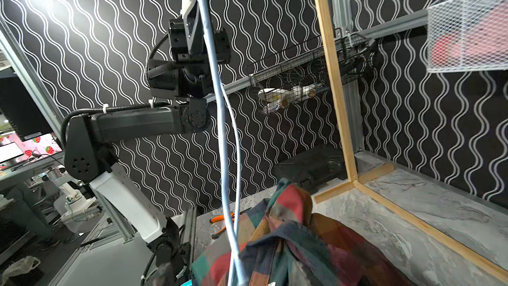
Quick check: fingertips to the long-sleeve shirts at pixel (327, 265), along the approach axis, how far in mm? 91 mm
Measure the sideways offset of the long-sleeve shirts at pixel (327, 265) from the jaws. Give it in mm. right: 103 mm
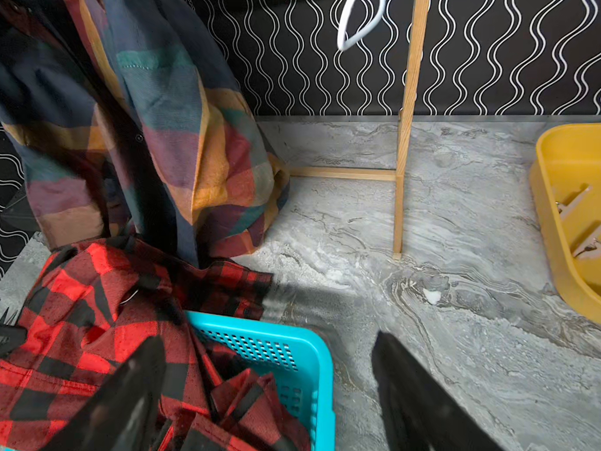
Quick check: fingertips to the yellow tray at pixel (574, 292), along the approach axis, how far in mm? 181 mm
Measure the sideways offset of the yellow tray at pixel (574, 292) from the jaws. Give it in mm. right: 329 mm
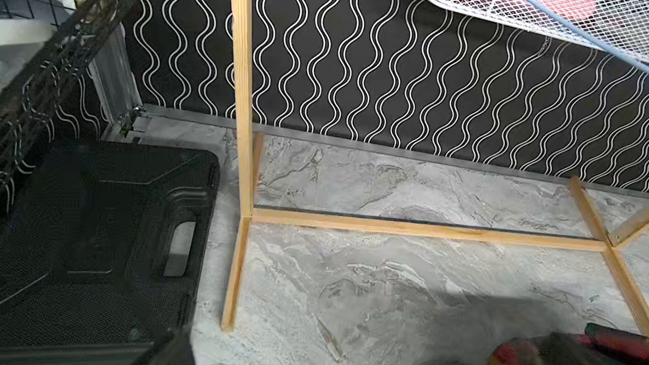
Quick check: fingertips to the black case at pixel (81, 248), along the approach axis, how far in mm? 214 mm
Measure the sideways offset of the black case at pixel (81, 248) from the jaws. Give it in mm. left: 280 mm
